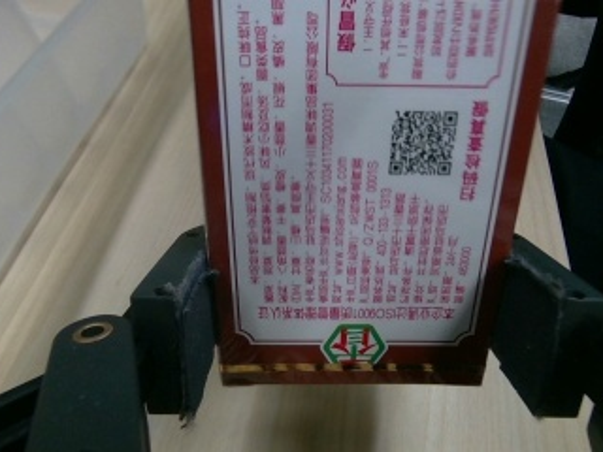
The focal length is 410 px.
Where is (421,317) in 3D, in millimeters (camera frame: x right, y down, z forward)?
(23, 18, 78)

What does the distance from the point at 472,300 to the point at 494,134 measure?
31mm

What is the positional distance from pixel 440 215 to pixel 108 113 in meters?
0.173

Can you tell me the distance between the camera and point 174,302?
0.202 feet

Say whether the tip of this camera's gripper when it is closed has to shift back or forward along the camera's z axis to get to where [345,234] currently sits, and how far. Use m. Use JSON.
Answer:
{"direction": "back", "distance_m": 0.039}

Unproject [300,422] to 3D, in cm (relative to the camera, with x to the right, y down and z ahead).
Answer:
(0.0, 6.2, 12.9)

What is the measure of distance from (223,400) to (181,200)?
80mm

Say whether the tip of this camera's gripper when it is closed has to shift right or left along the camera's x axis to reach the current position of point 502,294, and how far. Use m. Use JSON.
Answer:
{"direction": "right", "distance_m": 0.026}

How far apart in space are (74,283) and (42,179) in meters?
0.041

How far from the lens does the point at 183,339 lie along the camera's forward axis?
0.064 metres

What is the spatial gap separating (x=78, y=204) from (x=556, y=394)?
167 mm

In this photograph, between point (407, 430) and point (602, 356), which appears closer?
point (602, 356)

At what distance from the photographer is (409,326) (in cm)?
7.8

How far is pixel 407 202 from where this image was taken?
7.1 centimetres

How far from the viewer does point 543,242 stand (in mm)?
174

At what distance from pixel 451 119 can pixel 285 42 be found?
0.096 ft

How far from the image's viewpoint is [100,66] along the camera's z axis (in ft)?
0.572

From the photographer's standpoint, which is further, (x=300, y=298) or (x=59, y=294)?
(x=59, y=294)

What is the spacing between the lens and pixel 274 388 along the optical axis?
0.438 feet

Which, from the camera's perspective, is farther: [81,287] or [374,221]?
[81,287]

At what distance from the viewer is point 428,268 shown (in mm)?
75

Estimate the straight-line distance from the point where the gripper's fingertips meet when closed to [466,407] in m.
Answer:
0.072

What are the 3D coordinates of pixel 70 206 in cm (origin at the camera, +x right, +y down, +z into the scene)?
(-9.1, -0.8, 16.3)

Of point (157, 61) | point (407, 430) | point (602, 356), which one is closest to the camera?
point (602, 356)

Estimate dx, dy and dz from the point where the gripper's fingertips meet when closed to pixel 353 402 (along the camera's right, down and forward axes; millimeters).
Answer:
(5, 50, 20)

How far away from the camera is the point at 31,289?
143 mm

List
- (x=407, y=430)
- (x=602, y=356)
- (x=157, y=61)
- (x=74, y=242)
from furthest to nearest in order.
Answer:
(x=157, y=61)
(x=74, y=242)
(x=407, y=430)
(x=602, y=356)
